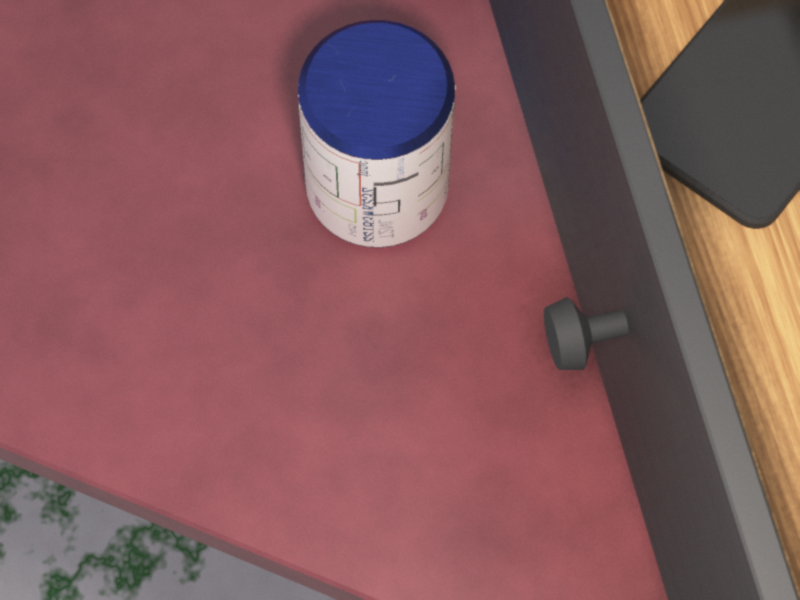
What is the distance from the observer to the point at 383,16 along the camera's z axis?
1.045m

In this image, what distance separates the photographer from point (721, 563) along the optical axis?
25.74 inches

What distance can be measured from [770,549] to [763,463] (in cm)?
16.3

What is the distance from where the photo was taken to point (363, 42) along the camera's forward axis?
913 mm

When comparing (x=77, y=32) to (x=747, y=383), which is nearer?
(x=747, y=383)

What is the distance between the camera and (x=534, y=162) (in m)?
1.013

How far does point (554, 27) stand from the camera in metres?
0.732

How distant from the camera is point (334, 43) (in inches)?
35.94

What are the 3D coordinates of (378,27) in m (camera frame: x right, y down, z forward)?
(-0.010, -0.129, 0.916)

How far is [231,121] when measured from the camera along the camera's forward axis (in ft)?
3.347

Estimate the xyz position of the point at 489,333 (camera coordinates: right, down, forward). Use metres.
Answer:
(0.045, 0.017, 0.976)

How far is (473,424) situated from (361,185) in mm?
133

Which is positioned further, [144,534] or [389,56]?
[144,534]

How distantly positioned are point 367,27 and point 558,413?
21.3cm

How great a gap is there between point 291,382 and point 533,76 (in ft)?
0.797

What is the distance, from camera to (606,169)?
0.696 m

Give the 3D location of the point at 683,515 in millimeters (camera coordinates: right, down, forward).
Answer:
(102, 78, 696)

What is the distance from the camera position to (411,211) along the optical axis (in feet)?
3.144

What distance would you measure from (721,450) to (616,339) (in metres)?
0.122

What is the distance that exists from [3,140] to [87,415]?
0.528 feet

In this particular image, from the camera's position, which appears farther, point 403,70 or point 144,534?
point 144,534

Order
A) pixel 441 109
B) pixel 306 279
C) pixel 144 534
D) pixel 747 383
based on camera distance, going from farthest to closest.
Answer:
pixel 144 534
pixel 306 279
pixel 441 109
pixel 747 383

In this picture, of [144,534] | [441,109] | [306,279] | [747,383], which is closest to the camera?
[747,383]
